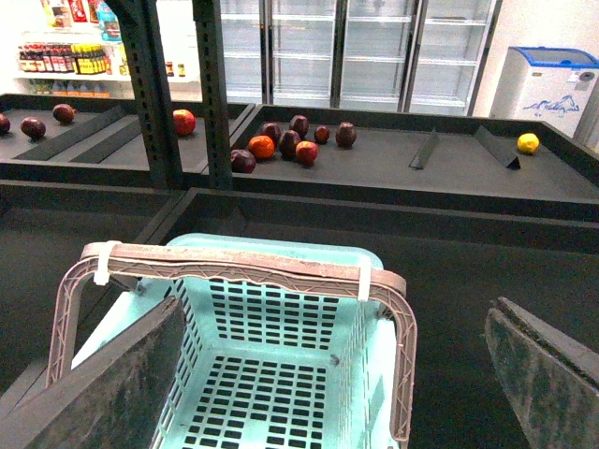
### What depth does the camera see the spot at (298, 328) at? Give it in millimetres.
559 millimetres

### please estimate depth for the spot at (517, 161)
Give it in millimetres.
1238 millimetres

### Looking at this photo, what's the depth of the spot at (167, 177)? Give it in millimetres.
897 millimetres

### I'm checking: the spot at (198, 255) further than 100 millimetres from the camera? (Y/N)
Y

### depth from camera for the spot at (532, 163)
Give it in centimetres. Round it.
128 centimetres

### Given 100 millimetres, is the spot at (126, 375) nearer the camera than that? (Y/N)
Y

